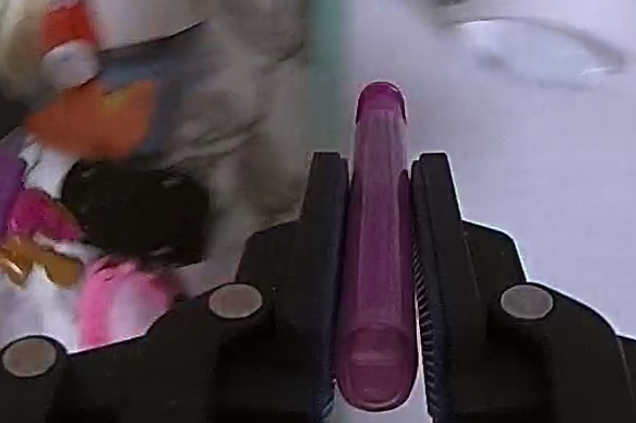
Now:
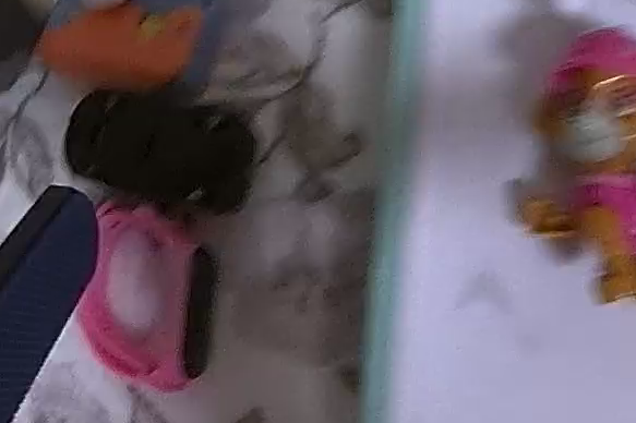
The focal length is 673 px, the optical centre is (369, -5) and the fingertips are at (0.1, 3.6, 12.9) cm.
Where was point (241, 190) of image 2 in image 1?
[202, 242]
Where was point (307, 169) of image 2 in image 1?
[264, 215]
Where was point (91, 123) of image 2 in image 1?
[75, 194]
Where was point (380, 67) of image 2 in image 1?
[310, 120]
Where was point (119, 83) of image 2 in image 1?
[94, 155]
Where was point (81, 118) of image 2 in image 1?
[68, 189]
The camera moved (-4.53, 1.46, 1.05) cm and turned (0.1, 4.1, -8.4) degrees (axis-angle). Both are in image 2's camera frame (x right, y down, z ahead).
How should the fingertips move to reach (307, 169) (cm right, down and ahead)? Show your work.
In image 1: (264, 215)
Lens distortion: small
Corrected for the turn = (264, 215) rotated by (-0.1, -4.1, 8.4) degrees = (182, 198)
Parallax in x = 182 - 307 = -125 px
Pixels from centre = 182 - 369 = -187 px
Depth = (focal length · move right - pixels from centre · move ahead) / parallax = (673 · (-4.53) - (-187) · 1.05) / (-125) = (-3048.69 - (-196.35)) / (-125) = -2852.34 / (-125) = 22.8 cm
Right of the camera = (x - centre x) · depth / focal length = (307 - 369) · 22.8 / 673 = -2.1 cm
Down from the camera = (y - centre y) · depth / focal length = (169 - (-5)) · 22.8 / 673 = 5.9 cm
Offset = (right, down, depth) - fingertips = (-2.1, 5.9, 22.8) - (0.1, 3.6, 12.9) = (-2.2, 2.3, 9.9) cm
Between the fingers? no
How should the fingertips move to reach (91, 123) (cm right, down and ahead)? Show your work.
In image 1: (75, 194)
Lens distortion: too large to triangulate
Depth ≈ 21.9 cm
Right of the camera ≈ -9.8 cm
Down from the camera ≈ 4.5 cm
Offset = (right, down, depth) - fingertips = (-9.8, 4.5, 21.9) - (0.1, 3.6, 12.9) = (-9.9, 0.9, 9.0) cm
Between the fingers? no
